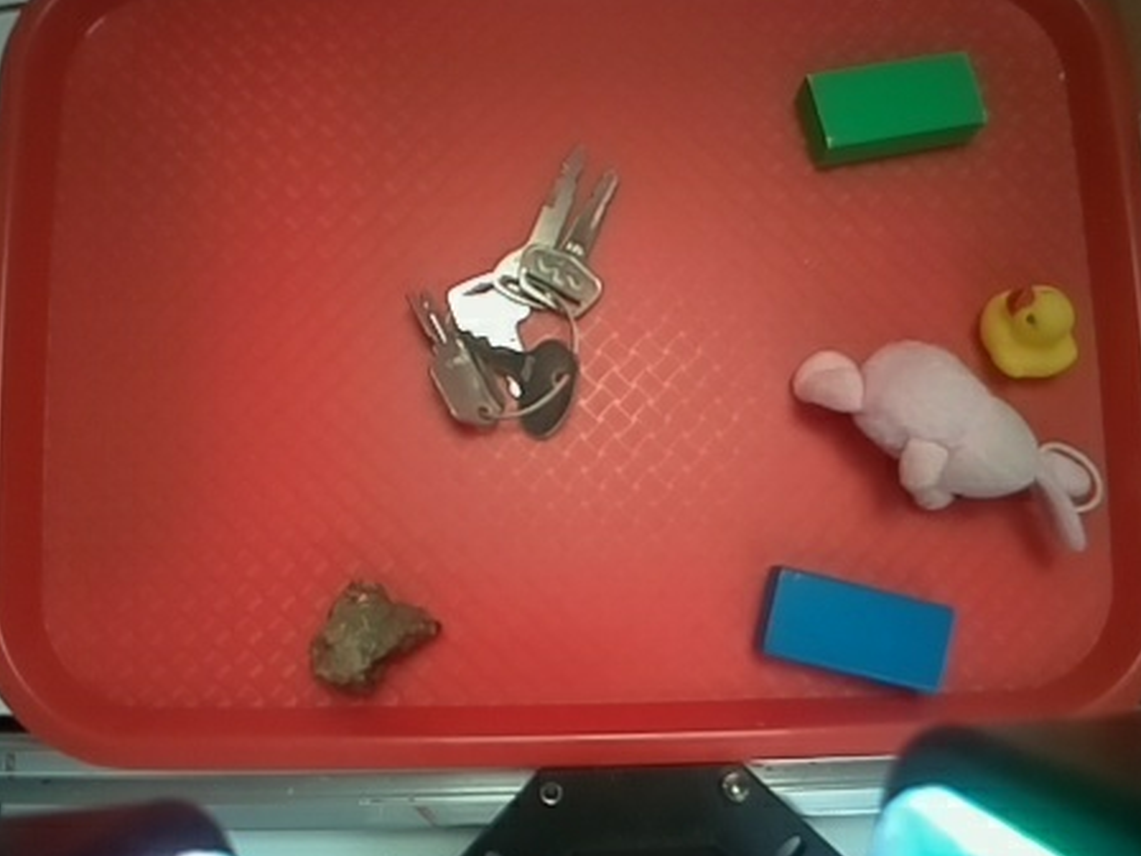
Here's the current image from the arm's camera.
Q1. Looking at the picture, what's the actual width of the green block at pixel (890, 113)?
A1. 1.3 in.

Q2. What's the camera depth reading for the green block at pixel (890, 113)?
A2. 11.4 in.

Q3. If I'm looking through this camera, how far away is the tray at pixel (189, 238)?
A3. 11.6 in.

